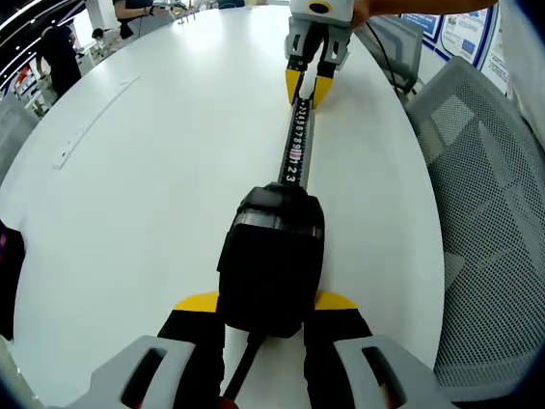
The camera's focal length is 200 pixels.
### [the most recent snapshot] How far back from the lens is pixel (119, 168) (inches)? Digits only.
8.5

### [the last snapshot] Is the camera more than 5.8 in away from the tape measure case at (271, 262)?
No.

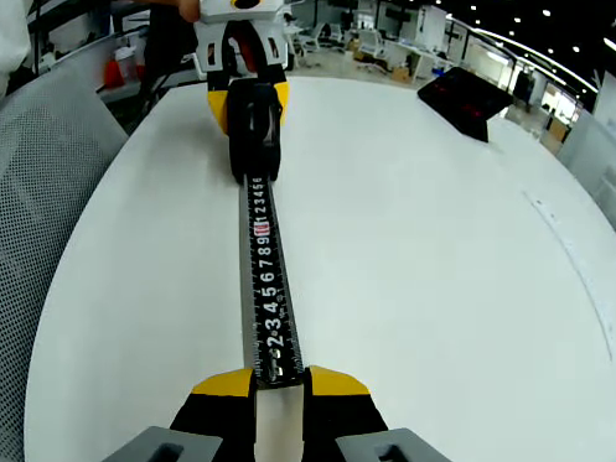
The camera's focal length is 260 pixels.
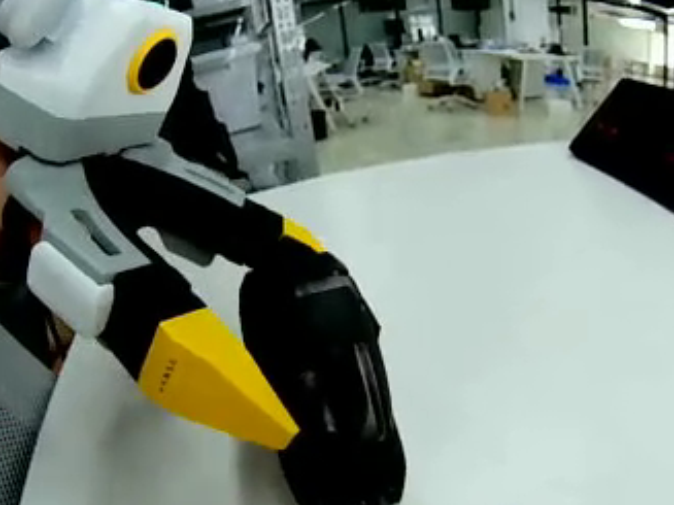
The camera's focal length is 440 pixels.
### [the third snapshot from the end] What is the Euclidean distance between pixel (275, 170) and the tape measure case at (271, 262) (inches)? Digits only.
5.8

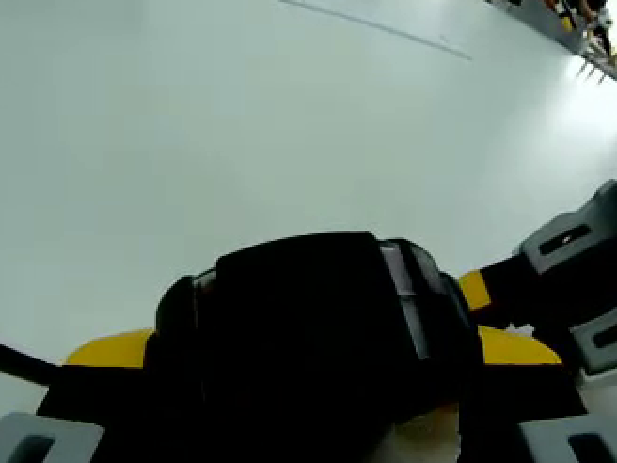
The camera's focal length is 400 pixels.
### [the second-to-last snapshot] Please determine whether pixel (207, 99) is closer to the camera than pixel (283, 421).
No.

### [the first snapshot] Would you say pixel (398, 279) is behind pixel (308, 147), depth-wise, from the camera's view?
No.

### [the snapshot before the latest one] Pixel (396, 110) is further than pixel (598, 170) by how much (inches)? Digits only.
149.6

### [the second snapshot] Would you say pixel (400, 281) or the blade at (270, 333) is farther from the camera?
pixel (400, 281)

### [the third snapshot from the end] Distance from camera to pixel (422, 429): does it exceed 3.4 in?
Yes.

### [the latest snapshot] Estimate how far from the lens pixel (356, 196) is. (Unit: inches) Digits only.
9.6

